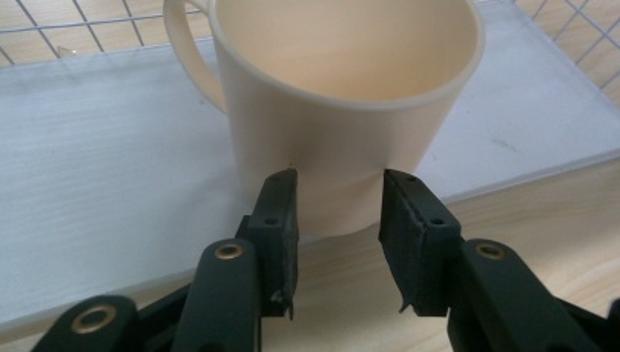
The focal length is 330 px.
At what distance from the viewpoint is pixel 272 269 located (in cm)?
7.5

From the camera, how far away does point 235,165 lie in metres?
0.170

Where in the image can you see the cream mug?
[344,92]

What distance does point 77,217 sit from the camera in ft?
0.513

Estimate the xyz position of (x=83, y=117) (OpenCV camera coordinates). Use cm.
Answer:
(-12.8, -3.3, 18.6)

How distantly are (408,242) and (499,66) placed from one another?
0.211 meters

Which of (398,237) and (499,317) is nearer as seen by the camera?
(499,317)

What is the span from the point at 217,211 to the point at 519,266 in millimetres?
130

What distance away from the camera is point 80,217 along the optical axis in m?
0.156

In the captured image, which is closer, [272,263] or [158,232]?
[272,263]

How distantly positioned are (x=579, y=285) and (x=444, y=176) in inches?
3.51

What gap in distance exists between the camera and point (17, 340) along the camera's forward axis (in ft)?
0.462

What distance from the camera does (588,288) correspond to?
174 millimetres

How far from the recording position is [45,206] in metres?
0.158

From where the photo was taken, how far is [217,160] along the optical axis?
0.177m

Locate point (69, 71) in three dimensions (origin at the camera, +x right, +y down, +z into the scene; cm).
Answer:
(-14.8, -6.4, 20.3)

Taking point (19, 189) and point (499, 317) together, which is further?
point (19, 189)

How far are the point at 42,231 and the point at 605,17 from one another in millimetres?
458
